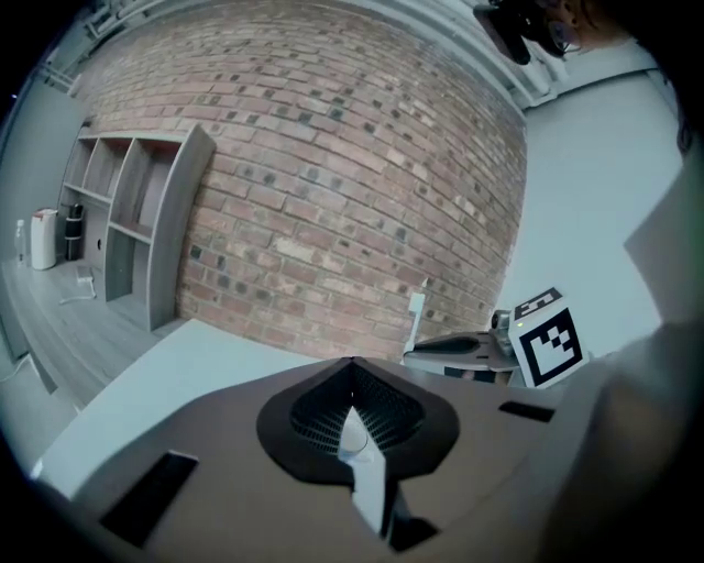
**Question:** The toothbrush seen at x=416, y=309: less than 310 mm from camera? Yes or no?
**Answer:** yes

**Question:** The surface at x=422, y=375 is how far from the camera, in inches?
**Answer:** About 2.8 in.

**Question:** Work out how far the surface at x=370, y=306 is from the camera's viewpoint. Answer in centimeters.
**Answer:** That's 56.4 cm.

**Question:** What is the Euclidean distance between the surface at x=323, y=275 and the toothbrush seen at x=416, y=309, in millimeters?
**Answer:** It comes to 357 mm.

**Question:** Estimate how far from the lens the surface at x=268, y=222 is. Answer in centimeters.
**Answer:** It's roughly 44.3 cm from the lens.

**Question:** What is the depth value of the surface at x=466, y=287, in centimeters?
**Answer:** 64.4 cm from the camera.

